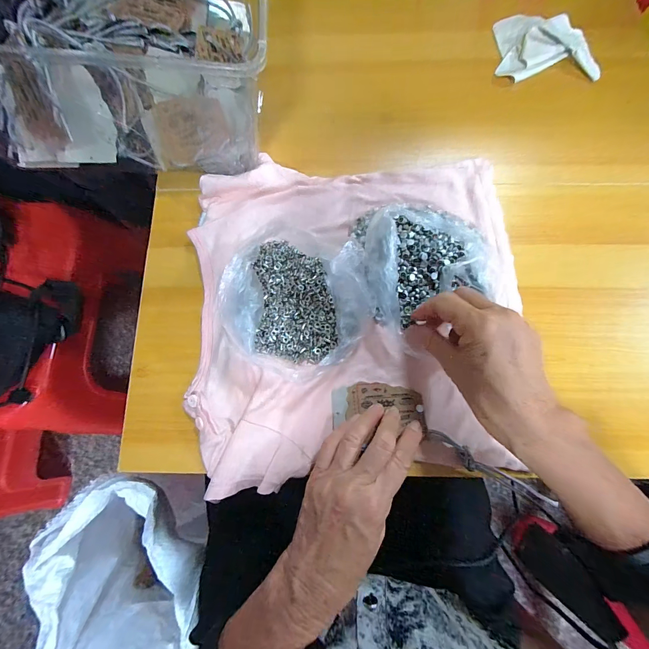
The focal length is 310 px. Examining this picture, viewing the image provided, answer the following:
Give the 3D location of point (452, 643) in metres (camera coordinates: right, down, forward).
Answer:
(0.093, 0.233, 0.228)

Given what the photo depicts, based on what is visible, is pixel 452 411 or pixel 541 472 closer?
pixel 541 472

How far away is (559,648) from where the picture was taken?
0.519m

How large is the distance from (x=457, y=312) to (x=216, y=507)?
39.8 centimetres

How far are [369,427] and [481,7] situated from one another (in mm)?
577

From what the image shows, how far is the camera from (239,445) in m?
0.287

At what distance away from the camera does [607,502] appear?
0.648 ft

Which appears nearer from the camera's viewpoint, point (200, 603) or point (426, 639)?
point (426, 639)

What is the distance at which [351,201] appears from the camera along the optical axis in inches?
13.40

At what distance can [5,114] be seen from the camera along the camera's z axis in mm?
307

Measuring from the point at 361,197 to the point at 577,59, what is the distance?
12.33 inches

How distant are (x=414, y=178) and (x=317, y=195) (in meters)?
0.109

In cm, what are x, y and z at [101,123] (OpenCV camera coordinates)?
(-22.4, -20.2, 31.4)

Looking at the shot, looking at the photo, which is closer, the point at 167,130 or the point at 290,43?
the point at 167,130

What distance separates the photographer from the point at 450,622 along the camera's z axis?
252mm

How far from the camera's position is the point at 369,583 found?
28.3 centimetres

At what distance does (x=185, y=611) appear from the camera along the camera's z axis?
1.247 feet

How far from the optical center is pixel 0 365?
505mm

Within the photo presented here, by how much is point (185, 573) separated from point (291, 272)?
15.58 inches

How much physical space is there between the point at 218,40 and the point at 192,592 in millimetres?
663

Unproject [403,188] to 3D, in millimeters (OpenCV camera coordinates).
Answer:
(86, -150, 342)

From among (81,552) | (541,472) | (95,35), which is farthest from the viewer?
(81,552)

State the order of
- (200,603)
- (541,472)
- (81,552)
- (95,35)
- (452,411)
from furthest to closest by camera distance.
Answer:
(81,552) → (200,603) → (95,35) → (452,411) → (541,472)
